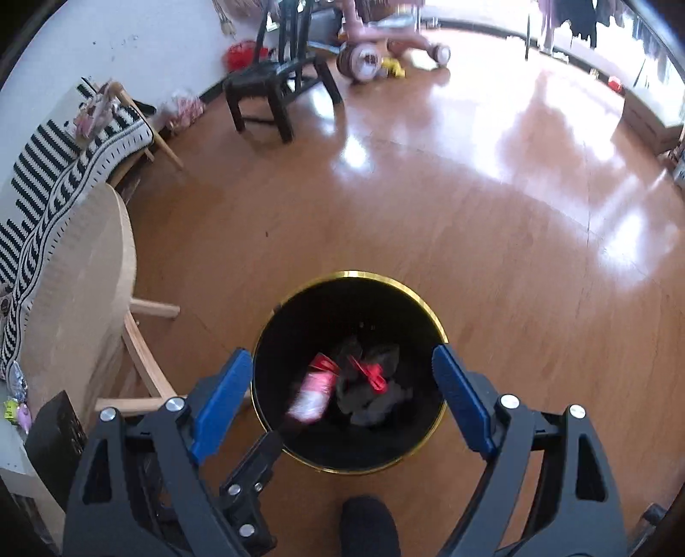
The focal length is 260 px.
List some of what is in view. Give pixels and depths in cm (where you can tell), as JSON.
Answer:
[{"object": "table", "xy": [80, 266]}, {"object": "striped cloth", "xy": [51, 172]}, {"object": "pink tricycle", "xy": [373, 50]}, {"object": "black chair", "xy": [273, 86], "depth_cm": 72.2}, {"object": "red scrap", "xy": [372, 375], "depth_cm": 42.8}, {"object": "bin", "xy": [349, 372], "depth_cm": 46.1}]

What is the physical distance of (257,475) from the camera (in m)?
0.110

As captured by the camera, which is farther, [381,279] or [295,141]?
[295,141]

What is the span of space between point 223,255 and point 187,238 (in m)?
0.228

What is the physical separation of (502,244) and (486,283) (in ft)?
0.410

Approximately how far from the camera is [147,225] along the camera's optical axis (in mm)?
962

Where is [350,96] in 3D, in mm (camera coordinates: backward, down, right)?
(-1006, -863, 32)

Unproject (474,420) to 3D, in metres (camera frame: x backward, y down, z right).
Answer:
(-0.072, 0.047, 0.044)

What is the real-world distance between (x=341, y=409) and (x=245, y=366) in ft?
1.254

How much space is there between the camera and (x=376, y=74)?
1038 mm

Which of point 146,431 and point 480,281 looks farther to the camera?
point 480,281

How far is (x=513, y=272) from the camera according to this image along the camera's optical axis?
0.536m

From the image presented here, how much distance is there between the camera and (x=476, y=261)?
569 millimetres

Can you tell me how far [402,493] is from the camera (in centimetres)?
39.6

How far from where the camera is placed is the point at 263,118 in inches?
36.15

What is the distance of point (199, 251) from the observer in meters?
0.782

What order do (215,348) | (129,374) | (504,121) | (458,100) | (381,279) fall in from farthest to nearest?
(458,100) > (504,121) > (215,348) > (129,374) > (381,279)

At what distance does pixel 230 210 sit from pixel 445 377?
0.897 metres
